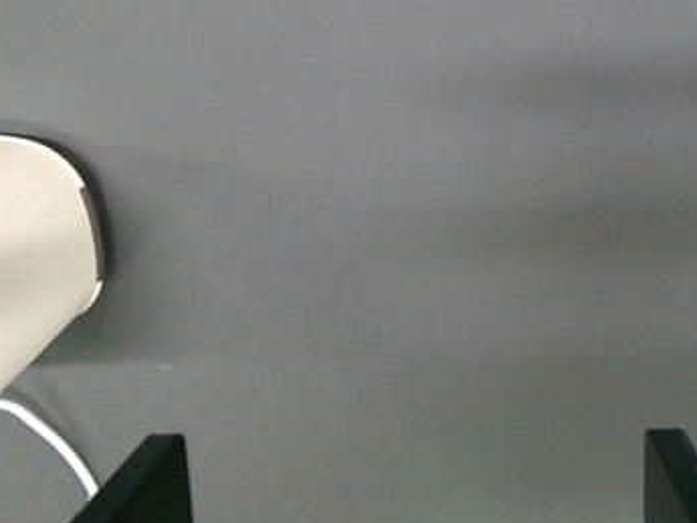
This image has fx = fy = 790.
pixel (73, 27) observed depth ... 51 cm
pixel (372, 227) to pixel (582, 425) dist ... 22 cm
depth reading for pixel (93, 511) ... 13 cm
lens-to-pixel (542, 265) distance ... 53 cm
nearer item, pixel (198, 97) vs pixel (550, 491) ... pixel (198, 97)
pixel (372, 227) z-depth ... 54 cm
